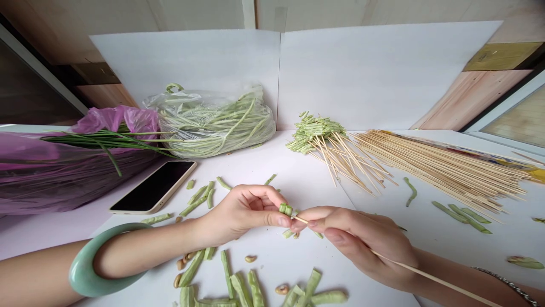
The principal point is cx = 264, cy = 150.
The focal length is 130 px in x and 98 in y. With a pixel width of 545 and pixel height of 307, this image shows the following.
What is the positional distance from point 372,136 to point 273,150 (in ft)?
1.133

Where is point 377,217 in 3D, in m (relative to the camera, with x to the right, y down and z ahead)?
(0.099, 0.078, 0.116)

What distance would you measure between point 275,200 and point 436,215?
0.271 m

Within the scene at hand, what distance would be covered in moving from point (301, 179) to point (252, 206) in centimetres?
13.5

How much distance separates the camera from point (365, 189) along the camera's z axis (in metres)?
0.254

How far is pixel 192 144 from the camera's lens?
0.325m

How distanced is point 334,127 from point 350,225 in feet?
0.983

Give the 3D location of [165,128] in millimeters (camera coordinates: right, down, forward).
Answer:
(-245, -77, 327)

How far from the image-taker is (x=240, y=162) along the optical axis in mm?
343

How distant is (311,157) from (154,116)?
404 millimetres

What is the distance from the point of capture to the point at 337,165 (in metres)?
0.307

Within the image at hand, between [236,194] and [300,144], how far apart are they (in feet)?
0.890

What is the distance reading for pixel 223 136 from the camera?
1.092ft

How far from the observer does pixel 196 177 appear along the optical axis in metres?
0.299

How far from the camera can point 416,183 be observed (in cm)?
26.3

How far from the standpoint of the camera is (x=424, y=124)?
512 millimetres

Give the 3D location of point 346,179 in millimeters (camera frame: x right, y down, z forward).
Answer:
(172, 78, 277)

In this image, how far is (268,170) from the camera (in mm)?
309
